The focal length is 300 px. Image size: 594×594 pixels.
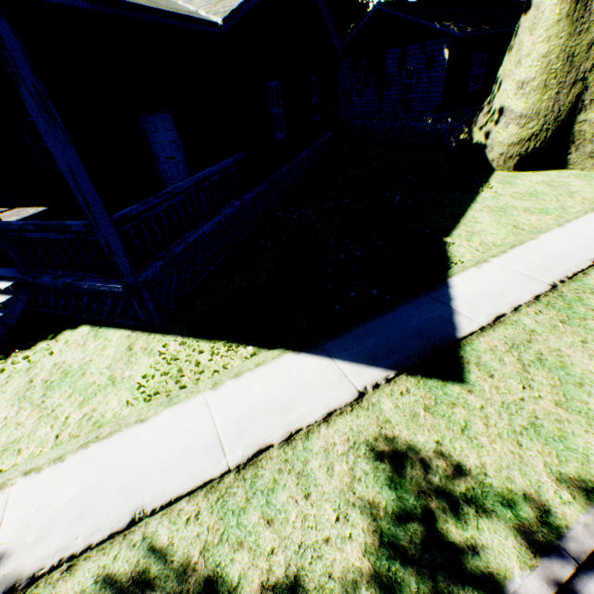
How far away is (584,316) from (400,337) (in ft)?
8.87

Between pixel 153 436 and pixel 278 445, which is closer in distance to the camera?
pixel 278 445

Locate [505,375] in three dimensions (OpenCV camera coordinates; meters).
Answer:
(2.62, 0.99, 3.73)

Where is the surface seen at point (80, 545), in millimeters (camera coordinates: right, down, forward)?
(-2042, 2340, 2799)

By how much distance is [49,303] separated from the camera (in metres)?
6.80

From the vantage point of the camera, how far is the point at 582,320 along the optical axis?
4.32 metres

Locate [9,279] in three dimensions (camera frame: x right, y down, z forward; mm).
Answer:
(-5535, -331, 5723)

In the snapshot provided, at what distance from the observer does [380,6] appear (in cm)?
1723

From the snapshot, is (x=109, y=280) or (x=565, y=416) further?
(x=109, y=280)

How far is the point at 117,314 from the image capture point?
565 centimetres

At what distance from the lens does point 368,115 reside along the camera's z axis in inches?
866

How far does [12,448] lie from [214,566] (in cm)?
326

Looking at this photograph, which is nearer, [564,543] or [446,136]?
[564,543]

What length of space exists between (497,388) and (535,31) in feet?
37.8

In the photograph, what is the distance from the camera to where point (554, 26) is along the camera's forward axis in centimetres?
854

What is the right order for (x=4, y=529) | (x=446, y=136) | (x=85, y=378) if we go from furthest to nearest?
(x=446, y=136) > (x=85, y=378) > (x=4, y=529)

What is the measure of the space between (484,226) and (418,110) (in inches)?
584

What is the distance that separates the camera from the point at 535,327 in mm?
4320

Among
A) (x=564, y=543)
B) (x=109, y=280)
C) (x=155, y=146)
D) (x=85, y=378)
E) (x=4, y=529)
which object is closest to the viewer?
(x=564, y=543)

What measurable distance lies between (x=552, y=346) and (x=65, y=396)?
698 cm

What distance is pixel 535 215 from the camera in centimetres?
748

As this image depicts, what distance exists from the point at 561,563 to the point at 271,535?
232 centimetres

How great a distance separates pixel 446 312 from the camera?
4.82 metres
